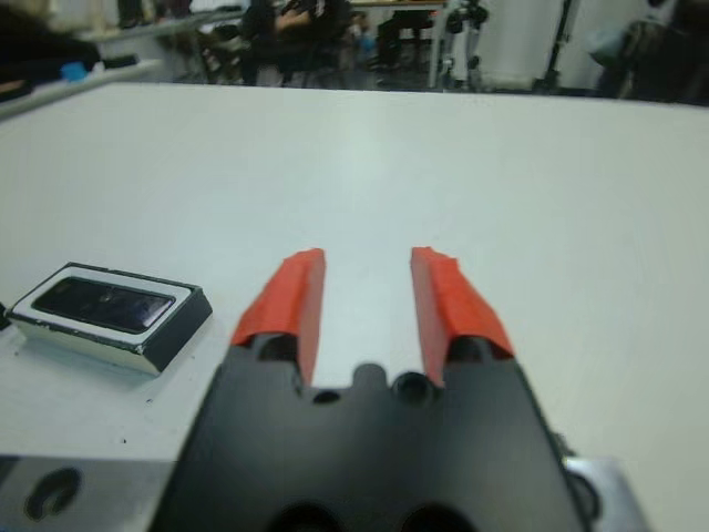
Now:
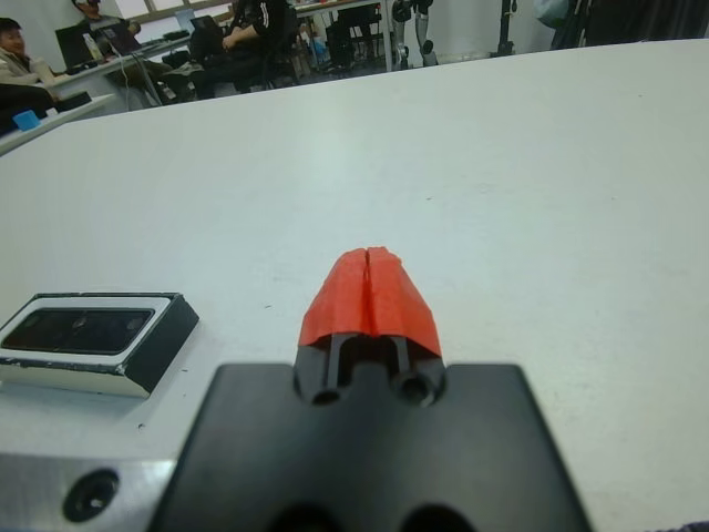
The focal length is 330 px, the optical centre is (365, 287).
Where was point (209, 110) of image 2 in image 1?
[251, 98]
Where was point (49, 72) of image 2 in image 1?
[102, 22]
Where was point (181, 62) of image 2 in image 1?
[230, 36]
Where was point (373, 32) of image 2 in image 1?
[423, 37]
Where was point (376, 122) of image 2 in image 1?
[407, 143]
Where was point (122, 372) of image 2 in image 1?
[140, 352]
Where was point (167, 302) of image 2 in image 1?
[188, 293]
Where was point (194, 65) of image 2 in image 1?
[242, 42]
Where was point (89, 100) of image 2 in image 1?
[135, 62]
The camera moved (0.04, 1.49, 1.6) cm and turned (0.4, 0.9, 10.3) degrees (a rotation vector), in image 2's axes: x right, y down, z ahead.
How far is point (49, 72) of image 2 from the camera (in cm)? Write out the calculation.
In image 1: (102, 22)
Lens distortion: too large to triangulate
Estimated depth: about 157.8 cm
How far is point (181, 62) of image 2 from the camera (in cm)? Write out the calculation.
In image 1: (230, 36)
Lens distortion: small
With the camera's turn undone = (230, 36) rotated by (-0.4, -0.9, -10.3) degrees = (182, 66)
Disparity in y = 66 - 62 = 4 px, too small to triangulate
Estimated depth: about 227.7 cm
